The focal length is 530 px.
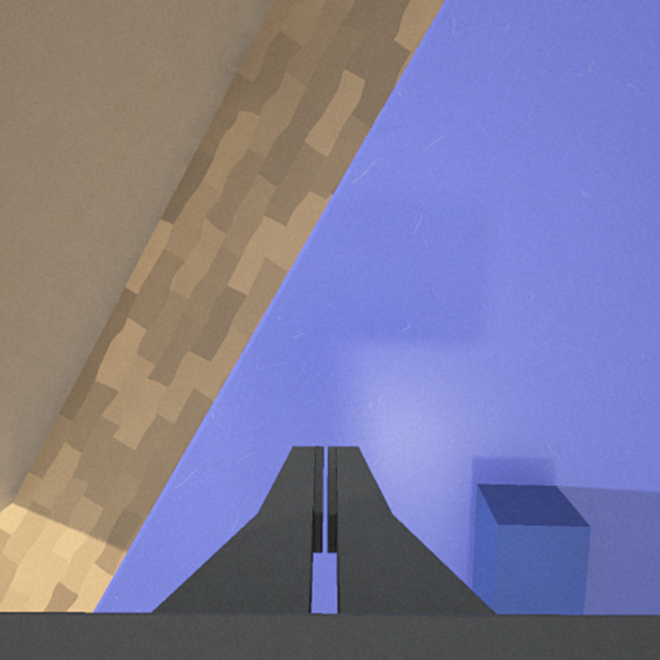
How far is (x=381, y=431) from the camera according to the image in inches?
9.93

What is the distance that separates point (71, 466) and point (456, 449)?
112.9cm

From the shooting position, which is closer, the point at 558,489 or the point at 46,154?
the point at 558,489

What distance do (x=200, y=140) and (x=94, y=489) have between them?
0.78m

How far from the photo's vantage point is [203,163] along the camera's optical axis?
3.430 feet

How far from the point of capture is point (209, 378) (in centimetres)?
111.4

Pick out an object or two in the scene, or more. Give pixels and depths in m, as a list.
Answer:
- block (529, 550): 0.218 m

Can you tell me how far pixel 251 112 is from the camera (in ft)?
3.37

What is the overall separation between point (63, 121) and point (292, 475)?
0.63m

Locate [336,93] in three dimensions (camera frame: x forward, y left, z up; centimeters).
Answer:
(101.3, -1.2, 45.1)

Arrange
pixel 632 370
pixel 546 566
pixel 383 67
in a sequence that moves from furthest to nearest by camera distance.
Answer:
pixel 383 67 > pixel 632 370 > pixel 546 566

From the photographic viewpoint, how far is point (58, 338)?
0.93 metres

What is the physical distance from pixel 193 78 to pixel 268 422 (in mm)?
782

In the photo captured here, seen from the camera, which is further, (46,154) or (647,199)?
(46,154)

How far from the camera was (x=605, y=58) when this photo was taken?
22.2 cm

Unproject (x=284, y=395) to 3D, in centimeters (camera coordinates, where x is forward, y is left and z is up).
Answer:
(25.2, 2.2, -3.1)

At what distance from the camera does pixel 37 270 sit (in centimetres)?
74.1

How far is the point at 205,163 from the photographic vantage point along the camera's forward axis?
41.15 inches
